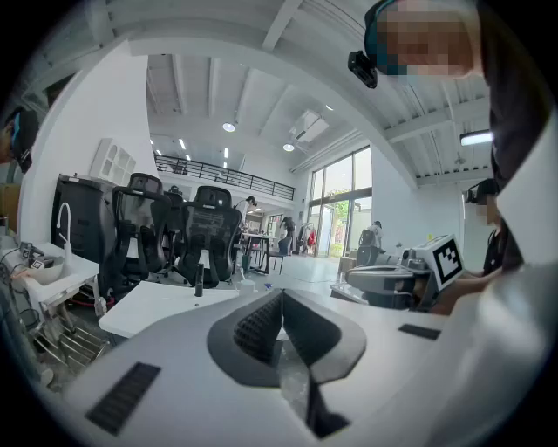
The surface at 209,129 lies at roughly 4.79m from the camera.
Judging by eye, the surface at 317,245 is 5.24m from the camera.
As the crow flies, the surface at 317,245 to the surface at 209,129 is 7.03m.
The distance from the camera to the surface at 326,233 is 5.32m.
Of the surface at 395,238 and the surface at 213,171, the more remote from the camera is the surface at 213,171.
